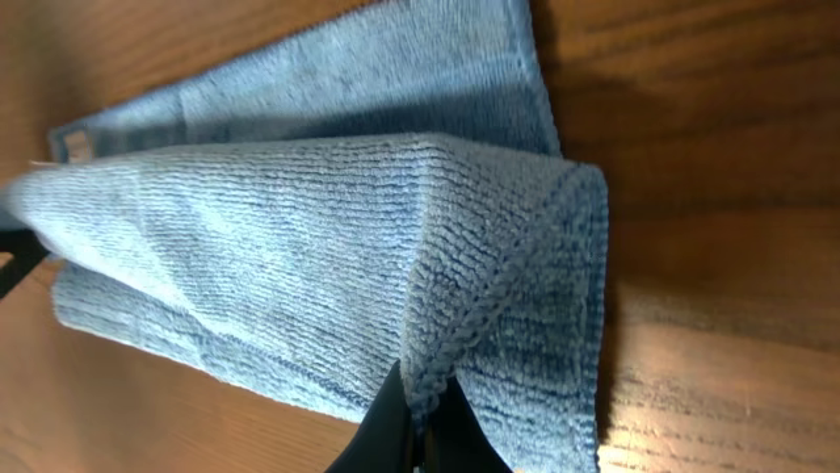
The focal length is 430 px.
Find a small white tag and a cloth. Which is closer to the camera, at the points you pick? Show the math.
Small white tag: pixel (74, 142), depth ≈ 23.5 cm
Cloth: pixel (290, 263), depth ≈ 13.3 cm
Comparison: 13.3 < 23.5
Closer to the camera: cloth
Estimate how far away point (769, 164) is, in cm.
8.1
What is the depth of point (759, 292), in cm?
8.6
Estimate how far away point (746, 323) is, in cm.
8.9
